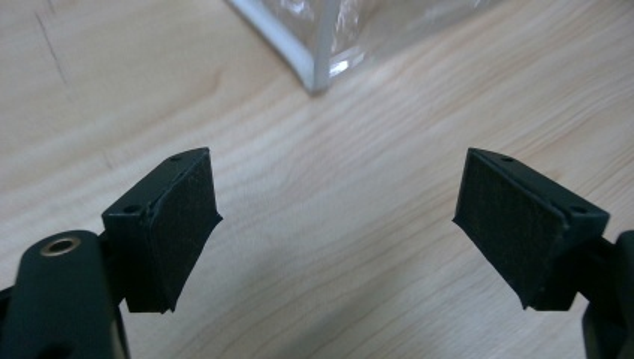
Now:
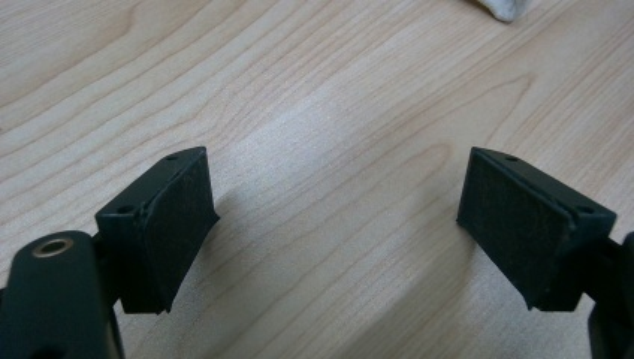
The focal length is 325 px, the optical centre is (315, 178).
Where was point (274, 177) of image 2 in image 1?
[327, 239]
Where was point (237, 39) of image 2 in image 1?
[305, 108]
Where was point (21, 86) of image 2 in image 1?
[127, 128]
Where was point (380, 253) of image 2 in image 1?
[409, 320]
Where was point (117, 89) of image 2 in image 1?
[203, 140]
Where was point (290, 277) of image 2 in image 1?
[333, 329]
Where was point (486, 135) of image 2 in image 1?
hidden
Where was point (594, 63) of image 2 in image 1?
[615, 172]
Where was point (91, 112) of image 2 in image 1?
hidden
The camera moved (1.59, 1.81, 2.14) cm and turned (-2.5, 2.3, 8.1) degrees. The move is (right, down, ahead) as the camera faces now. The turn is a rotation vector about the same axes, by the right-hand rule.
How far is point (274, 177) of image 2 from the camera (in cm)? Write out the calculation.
Same point in image 1: (327, 239)
Lens distortion: small
Corrected for the turn = (327, 239) rotated by (2.5, -2.3, -8.1) degrees = (321, 223)
Shift in x = 321 - 274 = 47 px
Pixels from centre = 321 - 315 = 6 px
Depth = (focal length * move right - pixels from centre * move ahead) / shift = (325 * 1.59 - 6 * 2.14) / 47 = (516.75 - 12.84) / 47 = 503.91 / 47 = 10.7 cm
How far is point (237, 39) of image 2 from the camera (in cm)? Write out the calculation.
Same point in image 1: (305, 108)
Lens distortion: small
Corrected for the turn = (305, 108) rotated by (2.5, -2.3, -8.1) degrees = (281, 96)
Shift in y = 96 - 39 = 57 px
Pixels from centre = 96 - 178 = -82 px
Depth = (focal length * move down - pixels from centre * move ahead) / shift = (325 * 1.81 - (-82) * 2.14) / 57 = (588.25 - (-175.48)) / 57 = 763.73 / 57 = 13.4 cm
